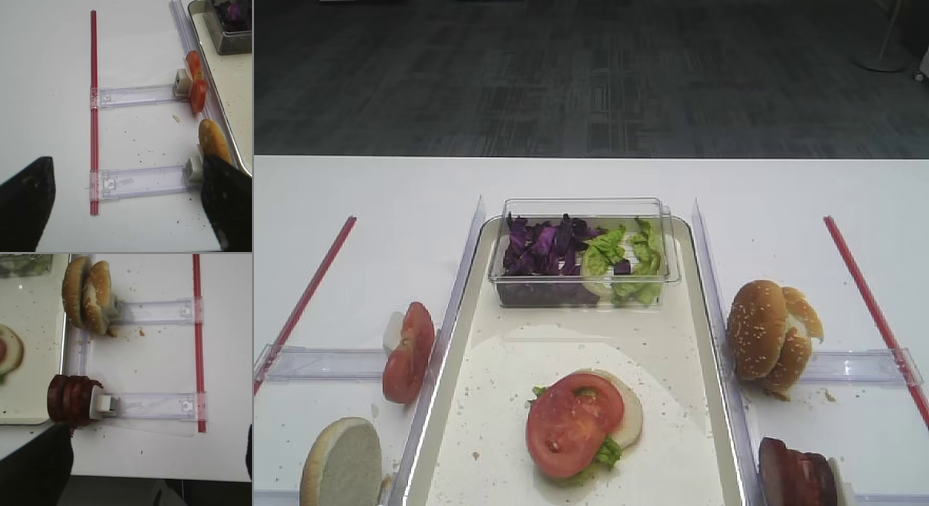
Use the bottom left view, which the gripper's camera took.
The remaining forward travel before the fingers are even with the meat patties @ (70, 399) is 158mm.
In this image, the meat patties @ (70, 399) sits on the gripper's left.
